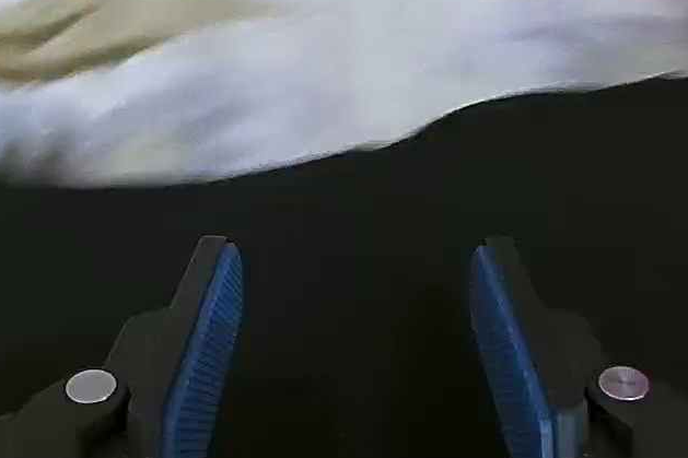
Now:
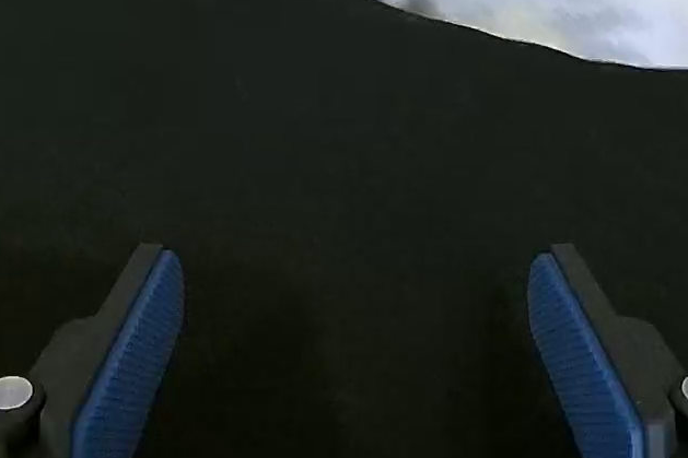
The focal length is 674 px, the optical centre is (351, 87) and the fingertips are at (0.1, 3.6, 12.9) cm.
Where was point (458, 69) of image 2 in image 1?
[55, 233]
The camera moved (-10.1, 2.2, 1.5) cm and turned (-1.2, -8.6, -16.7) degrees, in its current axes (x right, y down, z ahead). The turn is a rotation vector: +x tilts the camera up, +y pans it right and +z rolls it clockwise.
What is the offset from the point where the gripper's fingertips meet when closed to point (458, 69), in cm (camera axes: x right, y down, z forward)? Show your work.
In image 1: (55, 233)
Lens distortion: too large to triangulate
Depth by eye ≈ 18.7 cm
Right of the camera = (x - centre x) · depth / focal length = (458 - 351) · 18.7 / 674 = 3.0 cm
Down from the camera = (y - centre y) · depth / focal length = (69 - 87) · 18.7 / 674 = -0.5 cm
From the fingertips = (right, down, depth) - fingertips = (3.0, -0.5, 18.7) - (0.1, 3.6, 12.9) = (2.9, -4.1, 5.8) cm
Would the fingertips close on that exact spot? no
